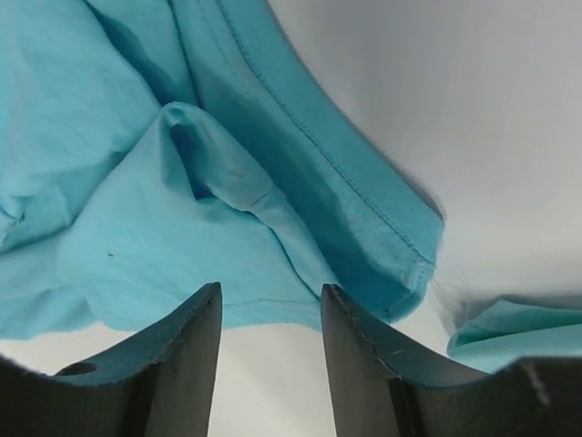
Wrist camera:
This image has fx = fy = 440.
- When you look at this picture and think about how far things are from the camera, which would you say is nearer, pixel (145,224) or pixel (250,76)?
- pixel (250,76)
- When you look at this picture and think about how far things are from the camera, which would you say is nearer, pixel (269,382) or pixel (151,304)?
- pixel (151,304)
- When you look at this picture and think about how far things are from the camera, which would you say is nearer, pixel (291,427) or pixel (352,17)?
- pixel (352,17)
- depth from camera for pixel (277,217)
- ~185 millimeters
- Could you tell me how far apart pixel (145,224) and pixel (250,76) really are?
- ~97 millimeters
